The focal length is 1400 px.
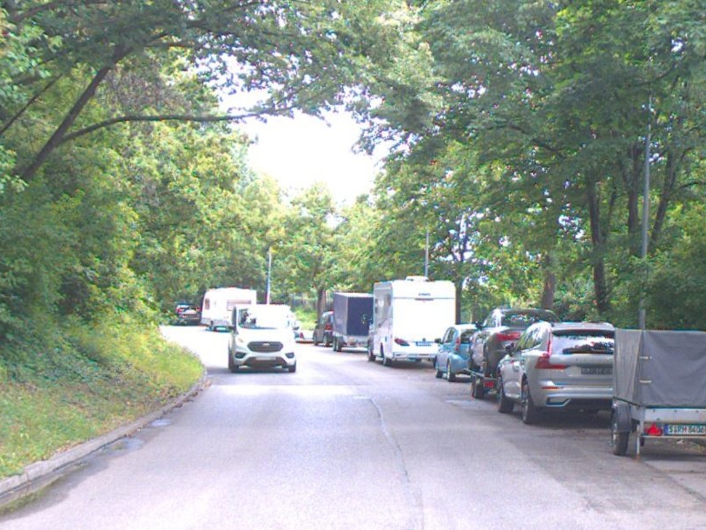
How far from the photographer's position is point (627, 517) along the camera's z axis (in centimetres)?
1168

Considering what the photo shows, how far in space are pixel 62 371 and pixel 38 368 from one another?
3.55ft

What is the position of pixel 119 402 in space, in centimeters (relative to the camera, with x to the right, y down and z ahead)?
(-379, 215, 2342)

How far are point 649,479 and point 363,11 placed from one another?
29.1 feet

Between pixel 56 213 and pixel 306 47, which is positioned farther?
pixel 56 213

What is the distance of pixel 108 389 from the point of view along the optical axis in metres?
24.5

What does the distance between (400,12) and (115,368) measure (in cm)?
1096

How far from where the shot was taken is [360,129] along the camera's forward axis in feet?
110

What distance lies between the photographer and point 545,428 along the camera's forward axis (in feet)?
71.2

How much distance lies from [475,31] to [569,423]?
25.8 feet

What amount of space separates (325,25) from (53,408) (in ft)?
21.7

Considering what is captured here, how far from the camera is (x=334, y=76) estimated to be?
23.8 m

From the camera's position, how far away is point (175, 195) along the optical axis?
41.1m

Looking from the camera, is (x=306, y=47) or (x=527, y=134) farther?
(x=527, y=134)

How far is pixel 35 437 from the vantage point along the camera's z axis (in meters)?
16.7

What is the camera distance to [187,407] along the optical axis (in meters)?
26.0

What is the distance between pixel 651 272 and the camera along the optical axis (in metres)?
23.8

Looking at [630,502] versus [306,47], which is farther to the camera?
[306,47]

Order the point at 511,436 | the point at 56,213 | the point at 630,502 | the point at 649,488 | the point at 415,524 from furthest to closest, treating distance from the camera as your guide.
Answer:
the point at 56,213 → the point at 511,436 → the point at 649,488 → the point at 630,502 → the point at 415,524

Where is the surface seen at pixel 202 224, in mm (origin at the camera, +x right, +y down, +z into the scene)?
(-4186, -1073, 40319)

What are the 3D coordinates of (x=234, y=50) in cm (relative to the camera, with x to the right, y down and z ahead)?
(-199, -348, 2461)

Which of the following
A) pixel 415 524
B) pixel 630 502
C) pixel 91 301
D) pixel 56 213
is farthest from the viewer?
pixel 91 301

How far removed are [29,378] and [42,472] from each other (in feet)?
23.5
